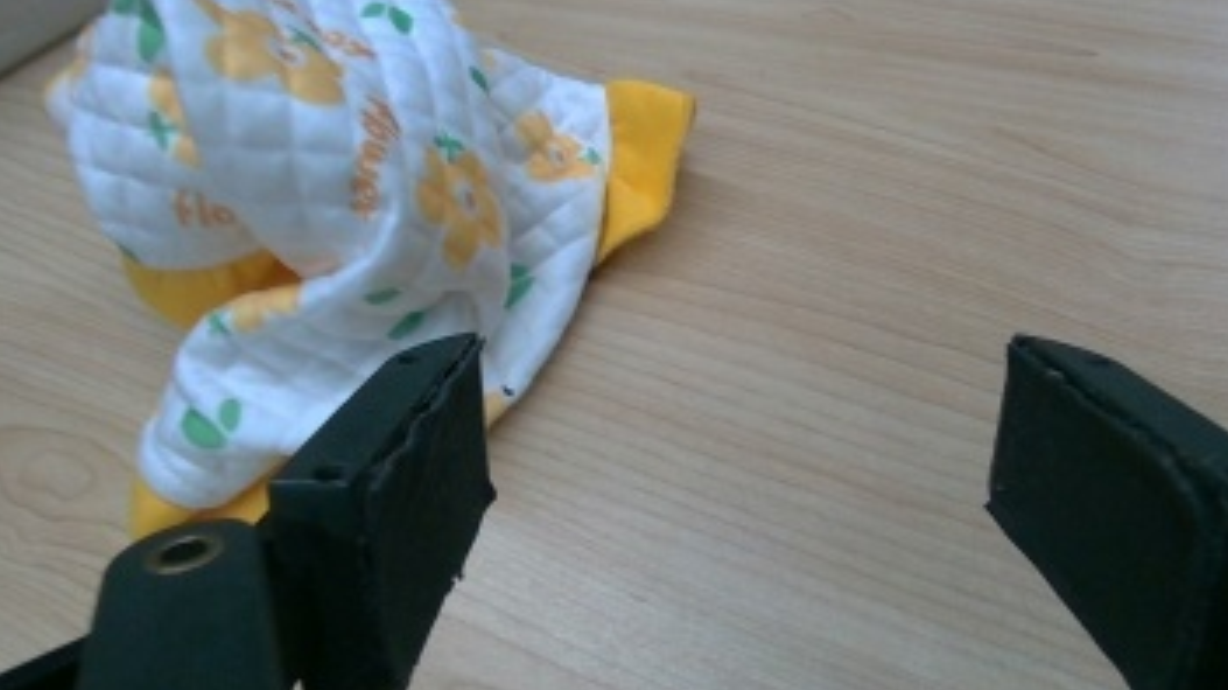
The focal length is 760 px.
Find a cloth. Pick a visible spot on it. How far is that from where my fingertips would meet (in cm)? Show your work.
Where the fingertips would meet: pixel (733, 376), depth ~ 11.2 cm
Cloth: pixel (369, 187), depth ~ 16.6 cm
Ahead = object depth - fingertip depth = 16.6 - 11.2 = 5.4 cm
Right of the fingertips ~ -7.5 cm
Down from the fingertips ~ -3.8 cm
Straight-line distance = sqrt(ahead**2 + right**2 + down**2) = sqrt(5.4**2 + (-7.5)**2 + (-3.8)**2) = 10.0 cm
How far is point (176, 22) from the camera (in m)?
0.152
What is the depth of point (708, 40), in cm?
31.1
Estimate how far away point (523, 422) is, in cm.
20.3
